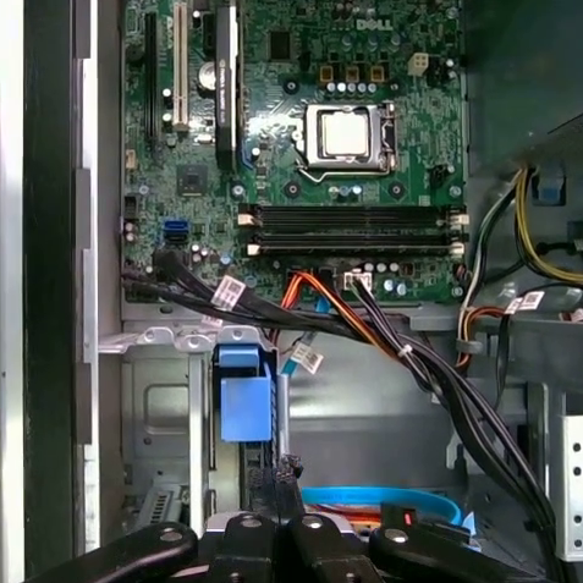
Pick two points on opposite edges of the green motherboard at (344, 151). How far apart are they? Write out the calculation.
True size ≈ 24.3 cm
Endpoints: (125, 151), (463, 151)
Size in the image = 463 - 125 = 338 px
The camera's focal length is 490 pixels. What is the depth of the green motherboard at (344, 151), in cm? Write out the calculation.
Depth = focal length * true size / size in the image = 490 * 24.3 / 338 = 35.2 cm
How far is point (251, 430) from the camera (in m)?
0.20
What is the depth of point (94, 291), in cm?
18.9
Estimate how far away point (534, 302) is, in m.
0.27
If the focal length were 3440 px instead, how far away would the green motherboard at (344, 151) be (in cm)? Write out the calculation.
Depth = focal length * true size / size in the image = 3440 * 24.3 / 338 = 247.3 cm
